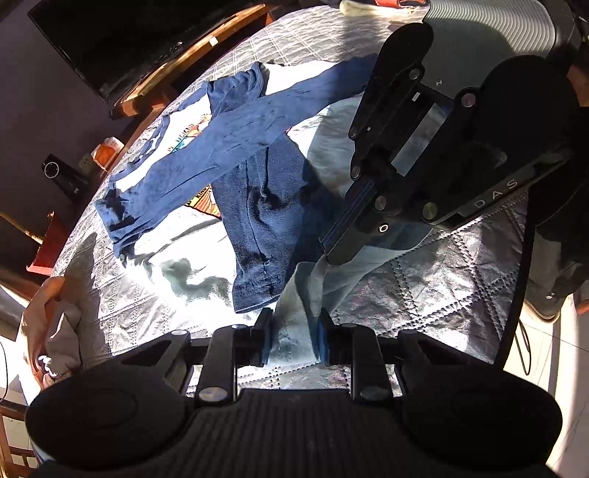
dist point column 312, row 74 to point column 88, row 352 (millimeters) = 485
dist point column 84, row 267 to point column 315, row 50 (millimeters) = 535
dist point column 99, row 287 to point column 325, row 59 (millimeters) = 477
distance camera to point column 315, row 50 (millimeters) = 389
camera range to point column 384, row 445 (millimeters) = 41
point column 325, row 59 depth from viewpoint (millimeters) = 357
